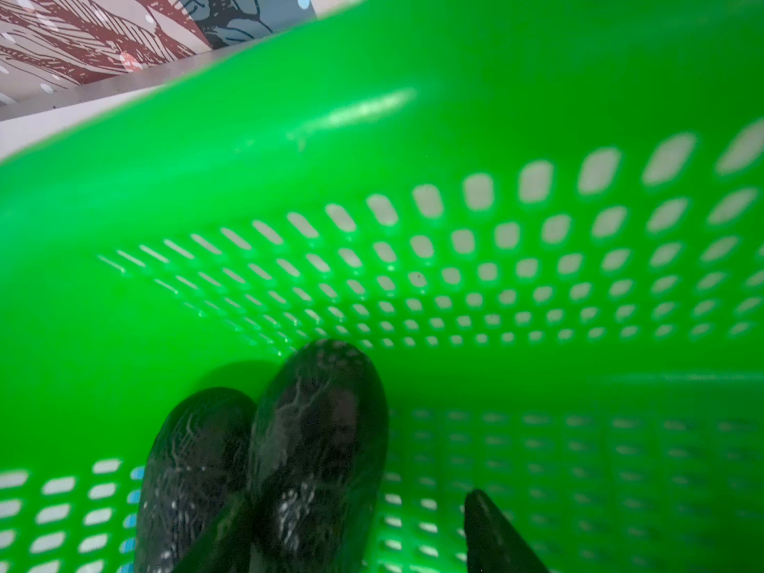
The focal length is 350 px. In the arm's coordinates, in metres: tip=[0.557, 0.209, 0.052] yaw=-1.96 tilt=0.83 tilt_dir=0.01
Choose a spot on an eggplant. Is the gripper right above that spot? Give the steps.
Eggplant: at (322, 421)
Going straight down, the gripper lands at: (360, 508)
Gap right in the picture ≈ -0.002 m
Gap up in the picture ≈ 0.021 m
Picture right, in the arm's axes = (cos(yaw), sin(yaw)) = (cos(-1.96), sin(-1.96)) = (-0.379, -0.925)
Picture up, in the arm's axes = (-sin(yaw), cos(yaw)) = (0.925, -0.379)
Move = gap right × picture right + gap up × picture up = -0.002 × (-0.379, -0.925) + 0.021 × (0.925, -0.379) = (0.020, -0.006) m
New position = tip + move = (0.557, 0.209) + (0.020, -0.006) = (0.577, 0.203) m
Length of the move = √(0.020² + (-0.006)²) = 0.021 m
Lined up (within 0.02 m)? 0.021 ≥ 0.02, so no
